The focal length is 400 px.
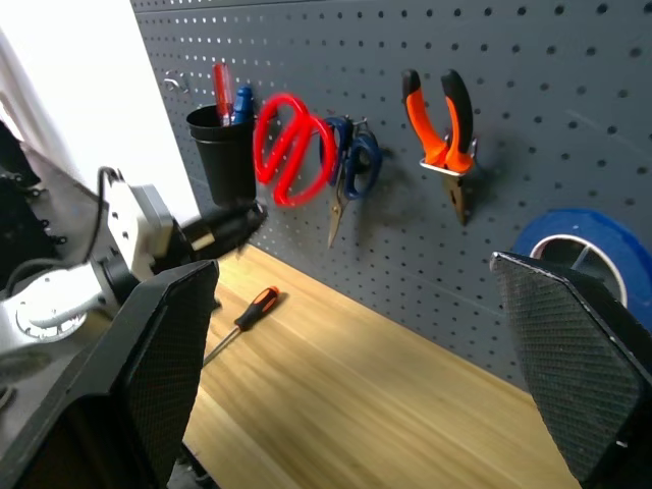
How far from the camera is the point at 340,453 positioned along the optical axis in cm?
41.5

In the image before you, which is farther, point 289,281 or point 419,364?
point 289,281

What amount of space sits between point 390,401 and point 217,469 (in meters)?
0.201

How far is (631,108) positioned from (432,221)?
0.199 metres

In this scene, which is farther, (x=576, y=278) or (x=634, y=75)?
(x=634, y=75)

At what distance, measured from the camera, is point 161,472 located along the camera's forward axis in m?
0.069

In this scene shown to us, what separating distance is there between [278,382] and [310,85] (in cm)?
35.8

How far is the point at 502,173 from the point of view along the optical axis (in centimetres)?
34.6

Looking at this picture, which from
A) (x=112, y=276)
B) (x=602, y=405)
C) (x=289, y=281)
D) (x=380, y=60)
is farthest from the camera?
(x=289, y=281)

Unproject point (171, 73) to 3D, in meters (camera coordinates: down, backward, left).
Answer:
(-0.276, -0.659, 0.245)

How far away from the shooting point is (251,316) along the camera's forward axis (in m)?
0.587

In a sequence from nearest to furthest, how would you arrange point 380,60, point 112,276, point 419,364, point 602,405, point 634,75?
point 602,405
point 634,75
point 112,276
point 380,60
point 419,364

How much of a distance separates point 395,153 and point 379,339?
0.248 meters

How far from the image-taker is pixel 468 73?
1.073 ft

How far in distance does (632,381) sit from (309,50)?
43.9 cm

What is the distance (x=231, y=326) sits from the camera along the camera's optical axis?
0.590 meters

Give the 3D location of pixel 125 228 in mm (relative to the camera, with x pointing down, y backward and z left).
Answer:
(-9, -281, 137)

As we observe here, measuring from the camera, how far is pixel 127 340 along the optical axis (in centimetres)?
6.5

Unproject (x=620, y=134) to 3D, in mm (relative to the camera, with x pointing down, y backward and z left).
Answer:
(-74, -277, -209)

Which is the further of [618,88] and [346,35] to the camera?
[346,35]

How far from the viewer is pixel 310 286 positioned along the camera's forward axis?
0.635 meters

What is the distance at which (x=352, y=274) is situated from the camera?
59.8 cm

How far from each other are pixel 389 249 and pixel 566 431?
0.442 metres
